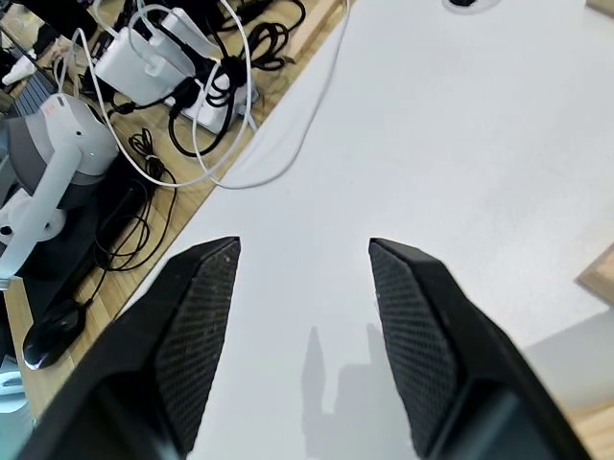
Q: Depth comparison between the surface at [93, 137] and the table at [461, 144]: which is farther?
A: The surface at [93, 137]
Q: Depth comparison between the surface at [394, 352] and the surface at [510, 23]: which is farther?
A: The surface at [510, 23]
Q: Depth comparison between the surface at [174, 39] and the surface at [281, 239]: which is farther?
A: The surface at [174, 39]
